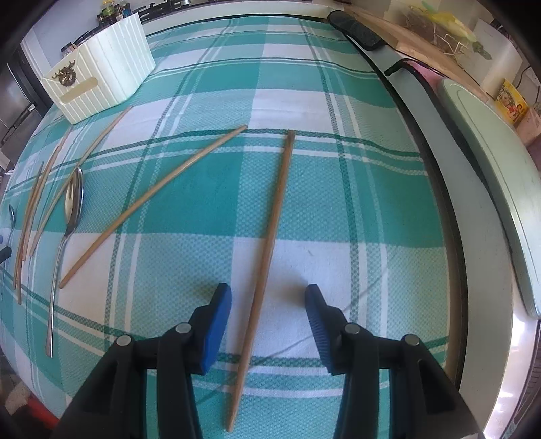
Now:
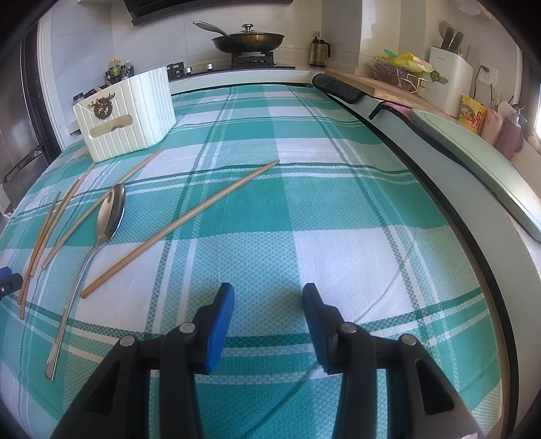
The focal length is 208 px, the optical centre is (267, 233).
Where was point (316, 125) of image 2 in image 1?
[315, 72]
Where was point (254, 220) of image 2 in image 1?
[195, 216]
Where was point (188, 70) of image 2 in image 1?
[186, 2]
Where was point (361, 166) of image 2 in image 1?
[355, 141]
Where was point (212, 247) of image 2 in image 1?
[152, 247]
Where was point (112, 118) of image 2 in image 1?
[78, 83]
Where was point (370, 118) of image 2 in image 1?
[387, 74]
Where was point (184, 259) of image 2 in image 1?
[129, 258]
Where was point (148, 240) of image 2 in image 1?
[103, 232]
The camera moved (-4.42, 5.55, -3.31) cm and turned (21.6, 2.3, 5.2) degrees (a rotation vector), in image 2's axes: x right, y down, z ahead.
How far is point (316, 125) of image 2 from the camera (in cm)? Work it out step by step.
Match in image 1: (315, 72)
Lens distortion: too large to triangulate
Estimated depth ~ 30.4 cm
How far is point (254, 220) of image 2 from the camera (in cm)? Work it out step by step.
Match in image 1: (195, 216)
Lens distortion: small
Without the rotation = (195, 216) rotated by (-21.6, -2.3, -5.2) degrees = (184, 304)
Parallax in y = 304 - 220 = 84 px
Pixels from centre = 304 - 233 = 71 px
Depth = (focal length * move down - pixels from centre * move ahead) / parallax = (208 * 5.55 - 71 * (-3.31)) / 84 = (1154.4 - (-235.01)) / 84 = 1389.41 / 84 = 16.5 cm
